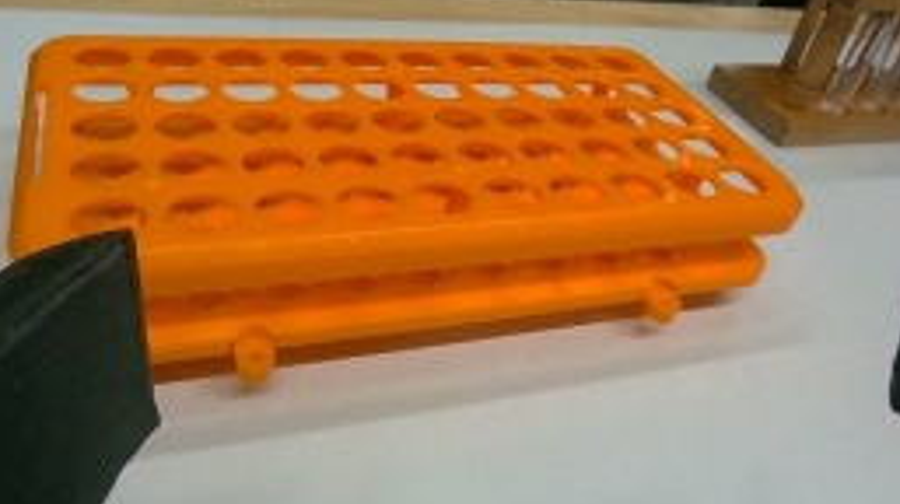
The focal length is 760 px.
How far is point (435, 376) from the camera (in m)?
0.233
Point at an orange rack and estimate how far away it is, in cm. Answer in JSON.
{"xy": [362, 187], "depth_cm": 22.0}
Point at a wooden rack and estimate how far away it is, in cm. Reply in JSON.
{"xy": [772, 92], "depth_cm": 41.9}
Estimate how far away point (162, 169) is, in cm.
21.2
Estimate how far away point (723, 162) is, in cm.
27.3
